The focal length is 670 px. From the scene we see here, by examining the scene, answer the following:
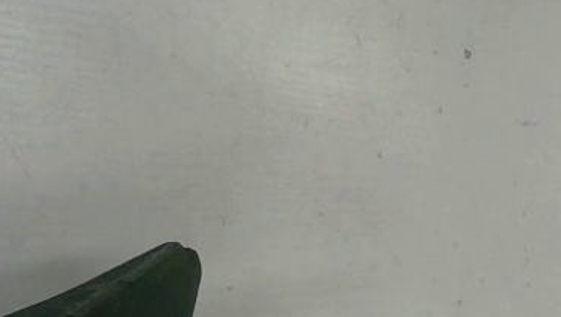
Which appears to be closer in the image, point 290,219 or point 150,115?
point 150,115

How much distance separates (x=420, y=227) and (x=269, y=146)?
8.2cm

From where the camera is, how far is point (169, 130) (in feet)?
0.734

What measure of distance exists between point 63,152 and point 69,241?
0.026 metres

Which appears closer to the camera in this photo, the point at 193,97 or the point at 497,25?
the point at 193,97

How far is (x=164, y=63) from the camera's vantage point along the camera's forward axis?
223mm

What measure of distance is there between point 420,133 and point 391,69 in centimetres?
3.1

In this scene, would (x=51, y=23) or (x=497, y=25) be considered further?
(x=497, y=25)

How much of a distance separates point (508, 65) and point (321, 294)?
14.7 centimetres

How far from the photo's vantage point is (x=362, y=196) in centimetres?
26.4

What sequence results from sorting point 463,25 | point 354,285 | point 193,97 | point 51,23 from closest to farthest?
point 51,23, point 193,97, point 354,285, point 463,25

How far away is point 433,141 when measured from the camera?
0.933 feet

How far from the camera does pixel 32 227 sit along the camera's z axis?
20.4cm

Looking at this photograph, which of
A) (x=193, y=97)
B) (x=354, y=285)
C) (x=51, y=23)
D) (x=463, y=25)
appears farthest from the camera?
(x=463, y=25)

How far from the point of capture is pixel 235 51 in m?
0.235

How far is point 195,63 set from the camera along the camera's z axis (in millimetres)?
228

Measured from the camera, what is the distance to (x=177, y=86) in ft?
0.738

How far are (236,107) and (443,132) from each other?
0.101 meters

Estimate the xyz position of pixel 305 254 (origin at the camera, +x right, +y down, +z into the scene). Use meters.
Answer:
(0.010, 0.036, 0.251)

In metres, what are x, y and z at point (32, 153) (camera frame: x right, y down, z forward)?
(-0.068, -0.001, 0.204)

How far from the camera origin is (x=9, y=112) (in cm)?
20.1

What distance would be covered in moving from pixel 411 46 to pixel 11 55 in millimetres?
150

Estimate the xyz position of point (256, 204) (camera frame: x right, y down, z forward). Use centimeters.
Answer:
(-0.7, 1.6, 24.1)
